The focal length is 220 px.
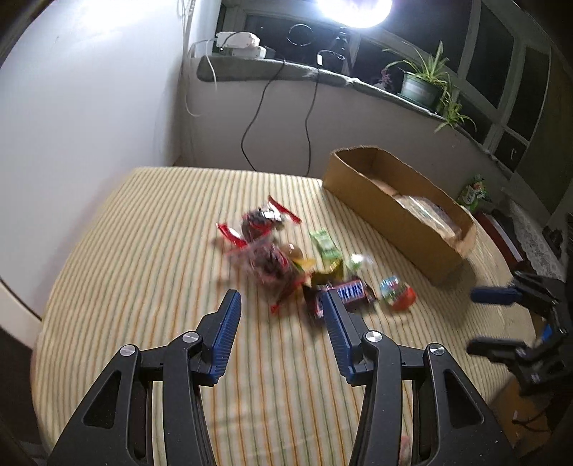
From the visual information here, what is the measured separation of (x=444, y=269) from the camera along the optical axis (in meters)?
0.23

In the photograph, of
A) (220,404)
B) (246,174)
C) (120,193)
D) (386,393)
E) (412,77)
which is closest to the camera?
(386,393)

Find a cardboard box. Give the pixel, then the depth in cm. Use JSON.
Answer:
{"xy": [390, 219], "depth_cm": 27.3}

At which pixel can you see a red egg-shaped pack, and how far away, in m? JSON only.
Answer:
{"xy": [398, 298], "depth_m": 0.209}

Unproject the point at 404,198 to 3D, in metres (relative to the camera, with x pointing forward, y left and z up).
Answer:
(0.323, -0.204, 0.066)

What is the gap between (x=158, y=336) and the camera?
150 mm

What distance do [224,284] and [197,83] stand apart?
56.4cm

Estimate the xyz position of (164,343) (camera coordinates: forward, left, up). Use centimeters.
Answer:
(14.7, 9.7, -8.6)

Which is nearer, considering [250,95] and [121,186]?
[121,186]

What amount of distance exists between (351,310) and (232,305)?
0.14m

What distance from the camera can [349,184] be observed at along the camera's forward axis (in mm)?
308

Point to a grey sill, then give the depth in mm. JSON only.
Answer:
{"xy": [287, 70], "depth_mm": 465}

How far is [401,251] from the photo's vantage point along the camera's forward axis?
0.914 feet

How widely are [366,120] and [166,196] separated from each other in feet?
1.97

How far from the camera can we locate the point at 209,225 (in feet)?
0.83

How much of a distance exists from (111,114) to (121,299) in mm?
295

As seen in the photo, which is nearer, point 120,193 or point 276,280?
point 276,280

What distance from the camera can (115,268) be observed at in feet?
0.60

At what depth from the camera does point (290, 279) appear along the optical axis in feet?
0.62

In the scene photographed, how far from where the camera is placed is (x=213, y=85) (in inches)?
18.68

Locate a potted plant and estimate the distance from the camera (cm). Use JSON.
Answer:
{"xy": [423, 86], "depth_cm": 50.5}

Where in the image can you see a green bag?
[475,192]

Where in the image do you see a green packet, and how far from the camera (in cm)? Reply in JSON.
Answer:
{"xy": [324, 246], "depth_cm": 25.7}
